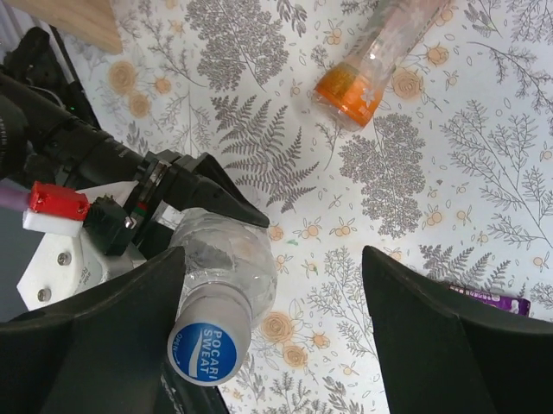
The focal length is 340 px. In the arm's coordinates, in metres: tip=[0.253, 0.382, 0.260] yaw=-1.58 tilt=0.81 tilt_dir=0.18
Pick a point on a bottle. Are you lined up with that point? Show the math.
Bottle: pixel (229, 291)
Where the gripper would land if it went straight down: (318, 211)
Offset right in the image ≈ -0.018 m
Offset up in the image ≈ -0.015 m
Image right, in the arm's axes = (cos(yaw), sin(yaw)) = (cos(-1.58), sin(-1.58)) = (-0.009, -1.000)
Image up, in the arm's axes = (-sin(yaw), cos(yaw)) = (1.000, -0.009)
Move = offset right × image right + offset up × image up = -0.018 × (-0.009, -1.000) + (-0.015) × (1.000, -0.009) = (-0.015, 0.018) m
Goal = tip + move = (0.253, 0.382) + (-0.015, 0.018) = (0.238, 0.400) m
Length of the move = √((-0.015)² + 0.018²) = 0.023 m
Lined up (within 0.02 m)? 0.023 ≥ 0.02, so no
